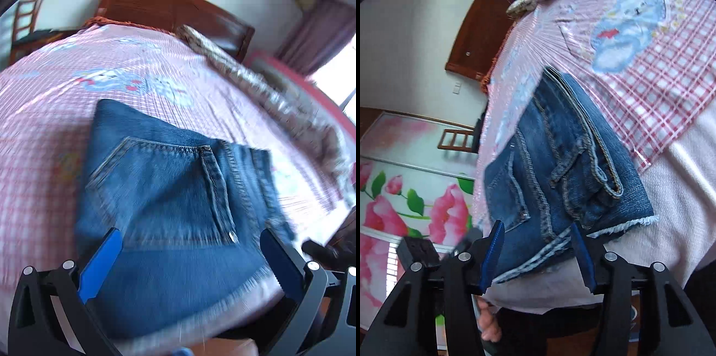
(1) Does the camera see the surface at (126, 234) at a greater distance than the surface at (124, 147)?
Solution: no
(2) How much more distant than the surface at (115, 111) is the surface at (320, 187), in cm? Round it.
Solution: 30 cm
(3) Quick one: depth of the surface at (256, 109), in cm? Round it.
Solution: 69 cm
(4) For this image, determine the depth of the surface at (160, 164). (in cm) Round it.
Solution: 18 cm
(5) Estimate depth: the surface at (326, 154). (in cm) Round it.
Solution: 59 cm
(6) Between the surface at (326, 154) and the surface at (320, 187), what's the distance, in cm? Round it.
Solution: 25 cm
